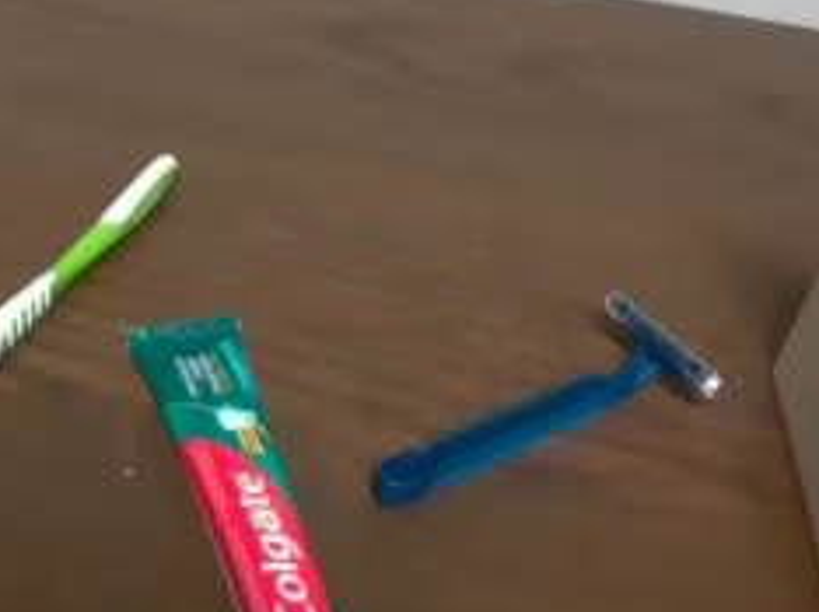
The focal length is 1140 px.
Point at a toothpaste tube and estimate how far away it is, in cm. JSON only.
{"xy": [190, 354], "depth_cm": 32.4}
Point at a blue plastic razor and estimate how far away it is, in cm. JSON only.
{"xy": [477, 445], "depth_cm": 31.7}
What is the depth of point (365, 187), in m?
0.428
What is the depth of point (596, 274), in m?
0.402
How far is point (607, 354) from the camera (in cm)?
36.7
